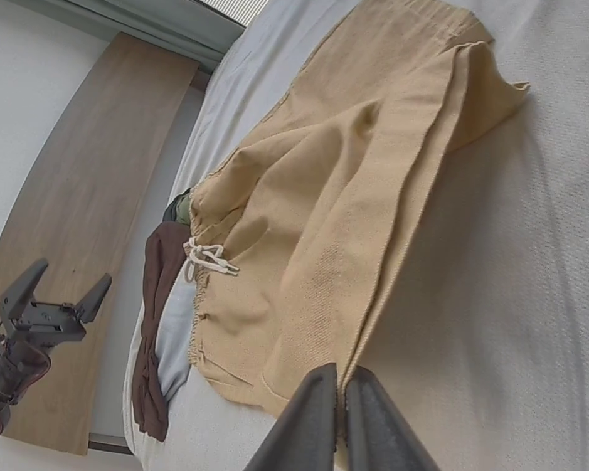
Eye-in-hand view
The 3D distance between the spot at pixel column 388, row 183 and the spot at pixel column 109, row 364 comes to 106.8 cm.
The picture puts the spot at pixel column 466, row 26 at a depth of 16.2 cm.
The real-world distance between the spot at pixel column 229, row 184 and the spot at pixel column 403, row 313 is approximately 25.4 cm.
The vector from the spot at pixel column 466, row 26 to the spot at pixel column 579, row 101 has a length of 9.2 cm.
